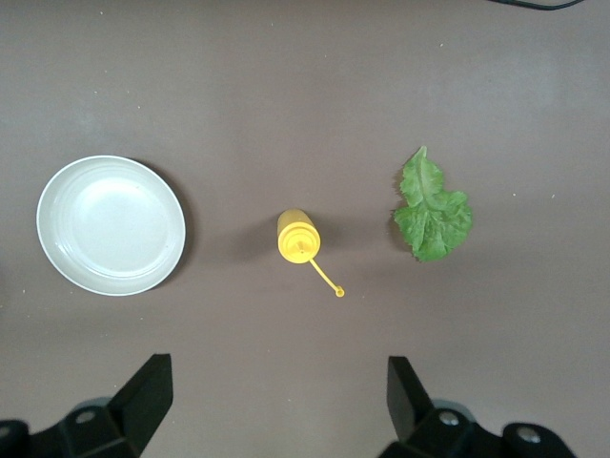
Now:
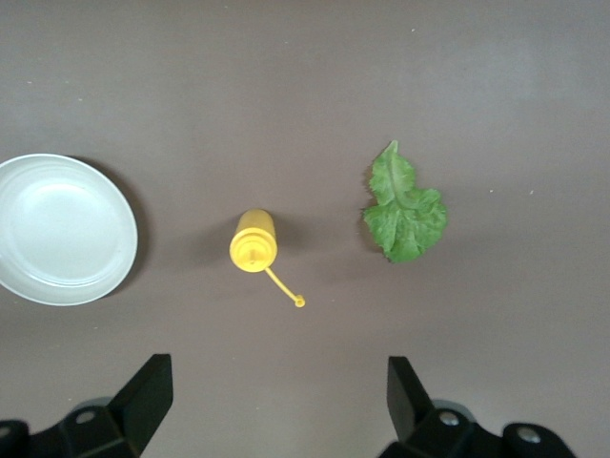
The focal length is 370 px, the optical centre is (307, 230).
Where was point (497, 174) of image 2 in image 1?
[519, 178]
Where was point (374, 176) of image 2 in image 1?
[404, 179]
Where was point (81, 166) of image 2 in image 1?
[137, 166]
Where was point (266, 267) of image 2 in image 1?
[310, 259]
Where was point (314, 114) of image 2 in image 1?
[349, 122]
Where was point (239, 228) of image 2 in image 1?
[283, 224]
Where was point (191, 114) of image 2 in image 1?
[237, 120]
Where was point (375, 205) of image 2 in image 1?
[404, 206]
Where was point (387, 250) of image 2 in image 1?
[416, 249]
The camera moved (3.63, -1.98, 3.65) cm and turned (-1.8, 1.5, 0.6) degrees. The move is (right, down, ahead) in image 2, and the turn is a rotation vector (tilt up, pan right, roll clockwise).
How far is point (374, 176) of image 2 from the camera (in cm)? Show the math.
Match in image 1: (404, 179)
Lens distortion: small
Corrected for the turn = (404, 179) rotated by (1.8, -1.5, -0.6) degrees = (394, 167)
Shift in x = 394 - 374 = 20 px
Pixels from centre = 394 - 307 = 87 px
Depth = (focal length * move right - pixels from centre * move ahead) / shift = (370 * 3.63 - 87 * 3.65) / 20 = (1343.1 - 317.55) / 20 = 1025.55 / 20 = 51.3 cm
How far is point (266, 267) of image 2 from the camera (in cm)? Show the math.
Match in image 1: (310, 259)
Lens distortion: small
Corrected for the turn = (310, 259) rotated by (1.8, -1.5, -0.6) degrees = (301, 247)
Shift in x = 301 - 266 = 35 px
Pixels from centre = 301 - 307 = -6 px
Depth = (focal length * move right - pixels from centre * move ahead) / shift = (370 * 3.63 - (-6) * 3.65) / 35 = (1343.1 - (-21.9)) / 35 = 1365 / 35 = 39.0 cm
